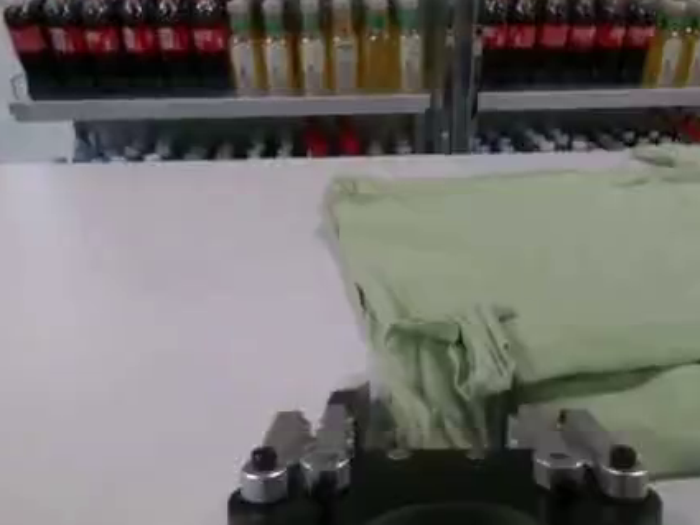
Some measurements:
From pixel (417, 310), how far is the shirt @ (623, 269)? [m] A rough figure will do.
roughly 0.15 m
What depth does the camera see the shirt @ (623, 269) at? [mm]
That's 339 mm.
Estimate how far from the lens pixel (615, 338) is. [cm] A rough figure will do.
I'd say 27 cm.
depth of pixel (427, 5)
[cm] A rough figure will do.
Maybe 117 cm.
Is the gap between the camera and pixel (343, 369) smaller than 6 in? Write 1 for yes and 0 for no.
0
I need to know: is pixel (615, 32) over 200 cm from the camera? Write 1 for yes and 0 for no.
0
